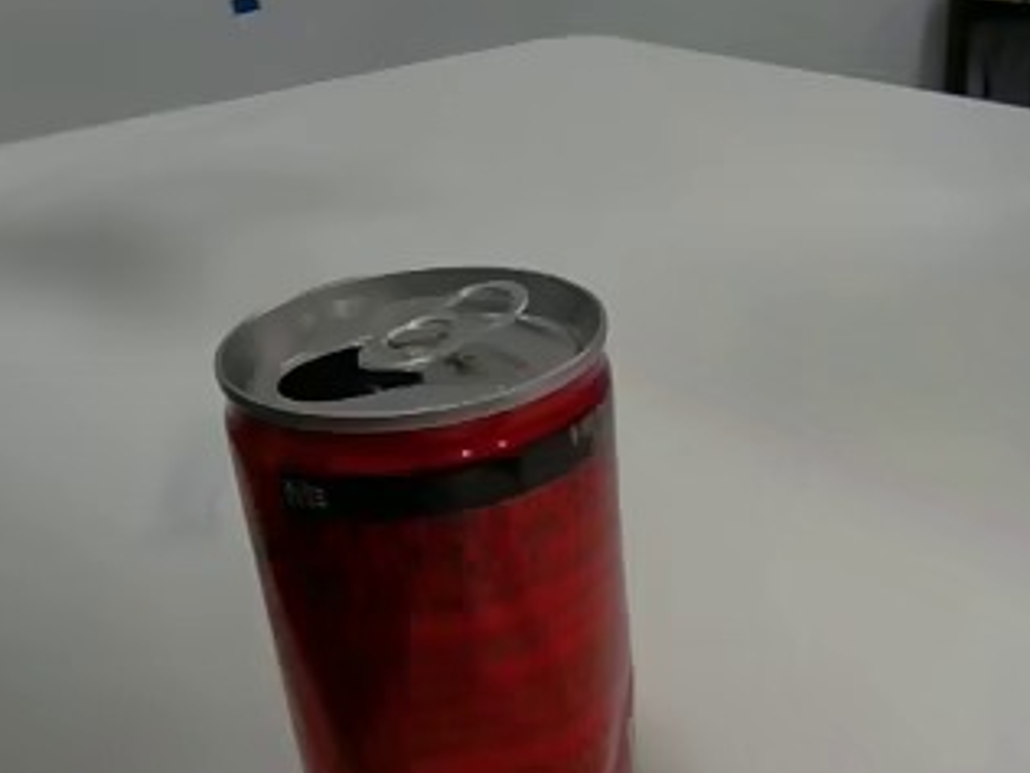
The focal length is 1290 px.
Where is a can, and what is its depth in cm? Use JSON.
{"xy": [435, 526], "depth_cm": 15.5}
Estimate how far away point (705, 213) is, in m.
0.556
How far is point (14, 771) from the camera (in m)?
0.258
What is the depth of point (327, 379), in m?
0.164
